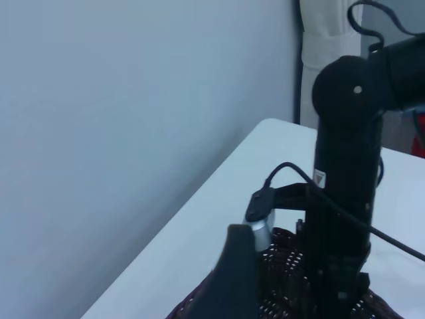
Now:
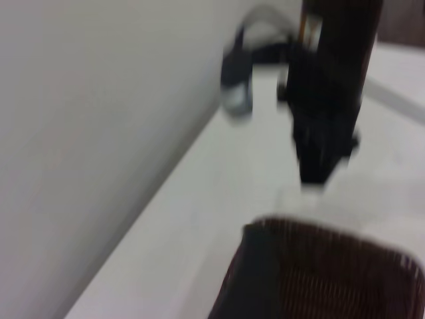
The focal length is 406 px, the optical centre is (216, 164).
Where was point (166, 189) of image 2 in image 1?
[142, 265]
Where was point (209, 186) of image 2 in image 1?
[187, 267]
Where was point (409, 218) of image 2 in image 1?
out of view
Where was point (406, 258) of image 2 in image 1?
out of view
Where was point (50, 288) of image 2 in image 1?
out of view
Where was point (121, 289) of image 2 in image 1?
out of view
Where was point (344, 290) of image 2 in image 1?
out of view
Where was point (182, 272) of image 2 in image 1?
out of view
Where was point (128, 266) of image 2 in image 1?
out of view
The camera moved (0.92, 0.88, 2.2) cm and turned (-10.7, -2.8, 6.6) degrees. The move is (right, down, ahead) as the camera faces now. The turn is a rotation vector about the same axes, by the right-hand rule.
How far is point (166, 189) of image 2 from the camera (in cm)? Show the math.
In image 1: (142, 265)
Lens distortion: small
With the camera's turn undone = (142, 265) rotated by (10.7, 2.8, -6.6) degrees = (172, 193)
Disparity in x = 172 - 166 = 6 px, too small to triangulate
Depth by eye ~ 74.8 cm
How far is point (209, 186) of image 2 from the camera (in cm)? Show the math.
In image 1: (187, 267)
Lens distortion: small
With the camera's turn undone = (187, 267) rotated by (10.7, 2.8, -6.6) degrees = (215, 191)
Disparity in x = 215 - 209 = 6 px, too small to triangulate
Depth by eye ~ 72.4 cm
